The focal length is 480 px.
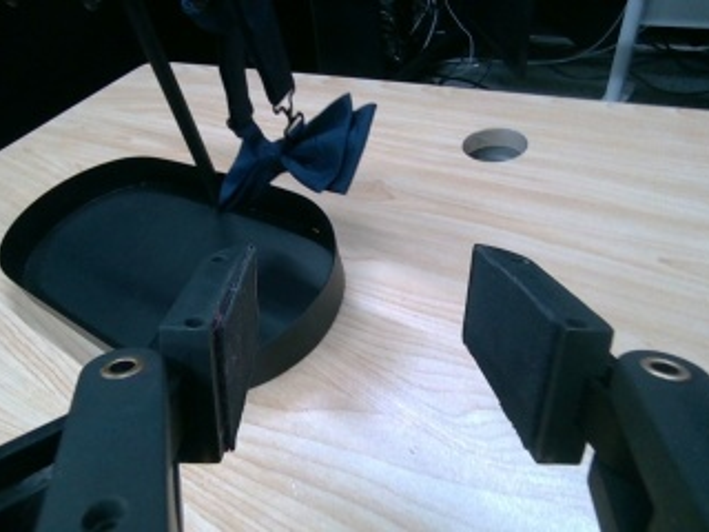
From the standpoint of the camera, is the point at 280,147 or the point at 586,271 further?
the point at 586,271

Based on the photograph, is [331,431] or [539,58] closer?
[331,431]

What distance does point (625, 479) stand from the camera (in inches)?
2.64

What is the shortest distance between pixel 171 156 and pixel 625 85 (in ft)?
4.970

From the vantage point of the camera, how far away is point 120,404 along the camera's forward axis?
0.058m

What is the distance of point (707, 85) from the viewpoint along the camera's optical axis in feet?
5.111

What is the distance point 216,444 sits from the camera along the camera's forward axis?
0.074m

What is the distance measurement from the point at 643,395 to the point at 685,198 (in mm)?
311

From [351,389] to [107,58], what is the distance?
0.847 metres

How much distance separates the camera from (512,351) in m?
0.086

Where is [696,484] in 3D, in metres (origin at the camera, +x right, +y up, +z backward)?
(0.034, -0.022, -0.051)

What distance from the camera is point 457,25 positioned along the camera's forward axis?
5.920 ft

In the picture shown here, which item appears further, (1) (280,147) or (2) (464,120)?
(2) (464,120)

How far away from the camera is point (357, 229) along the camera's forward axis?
13.60 inches

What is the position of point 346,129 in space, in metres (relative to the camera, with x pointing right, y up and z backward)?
(-0.004, 0.068, -0.240)

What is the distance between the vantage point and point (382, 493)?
21.6cm

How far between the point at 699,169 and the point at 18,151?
0.666 m

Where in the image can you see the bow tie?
(309, 142)
